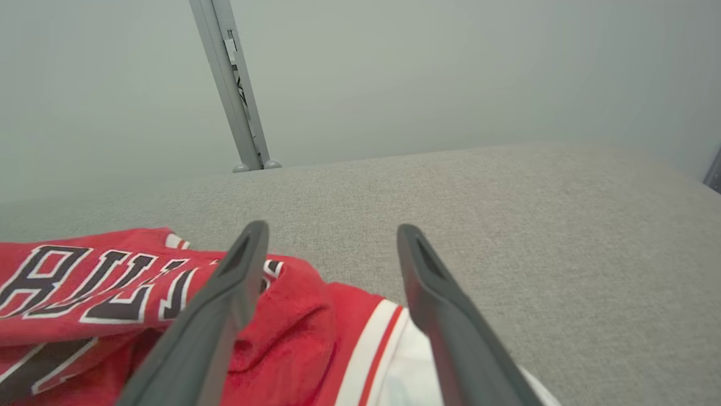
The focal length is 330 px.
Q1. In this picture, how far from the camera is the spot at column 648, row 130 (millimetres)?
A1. about 682 mm

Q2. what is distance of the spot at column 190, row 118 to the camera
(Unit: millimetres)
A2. about 638 mm

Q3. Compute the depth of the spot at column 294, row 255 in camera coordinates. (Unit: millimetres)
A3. about 255 mm

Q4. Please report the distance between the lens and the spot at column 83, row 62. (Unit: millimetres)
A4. about 569 mm

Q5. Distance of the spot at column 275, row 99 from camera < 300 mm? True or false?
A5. false

